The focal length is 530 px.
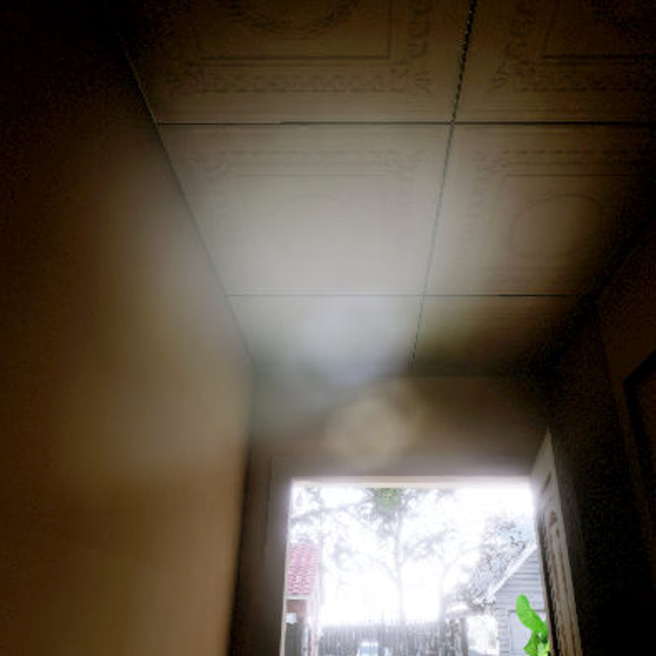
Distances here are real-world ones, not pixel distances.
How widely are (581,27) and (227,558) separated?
260 centimetres

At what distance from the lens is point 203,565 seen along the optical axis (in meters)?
2.27

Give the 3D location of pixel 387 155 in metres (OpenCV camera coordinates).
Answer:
(0.22, -0.60, 1.98)

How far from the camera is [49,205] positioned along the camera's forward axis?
129 cm

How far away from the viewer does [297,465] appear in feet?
10.5

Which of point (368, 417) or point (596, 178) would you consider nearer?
point (596, 178)

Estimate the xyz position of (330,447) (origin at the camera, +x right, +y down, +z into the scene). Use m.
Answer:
(0.02, 0.75, 3.25)

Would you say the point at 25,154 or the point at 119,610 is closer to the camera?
the point at 25,154

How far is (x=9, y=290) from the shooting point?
3.71 feet

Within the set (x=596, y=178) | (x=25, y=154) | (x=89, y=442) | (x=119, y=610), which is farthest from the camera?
(x=596, y=178)

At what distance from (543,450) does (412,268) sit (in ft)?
3.55

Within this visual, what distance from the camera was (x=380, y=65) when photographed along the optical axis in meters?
1.70

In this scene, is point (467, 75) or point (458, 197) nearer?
point (467, 75)

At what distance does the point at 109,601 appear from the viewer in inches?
56.8

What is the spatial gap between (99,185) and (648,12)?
156cm

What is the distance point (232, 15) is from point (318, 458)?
2.31 meters

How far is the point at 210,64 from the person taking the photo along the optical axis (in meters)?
1.73

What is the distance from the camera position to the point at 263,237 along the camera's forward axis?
2382mm

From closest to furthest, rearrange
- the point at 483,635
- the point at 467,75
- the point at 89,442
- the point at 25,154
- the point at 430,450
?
the point at 25,154
the point at 89,442
the point at 467,75
the point at 430,450
the point at 483,635

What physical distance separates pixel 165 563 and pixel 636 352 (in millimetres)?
2057

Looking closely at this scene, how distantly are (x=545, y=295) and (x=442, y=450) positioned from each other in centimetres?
113

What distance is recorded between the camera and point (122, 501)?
1.55 metres

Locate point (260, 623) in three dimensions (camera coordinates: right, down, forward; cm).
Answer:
(-37, 161, 274)
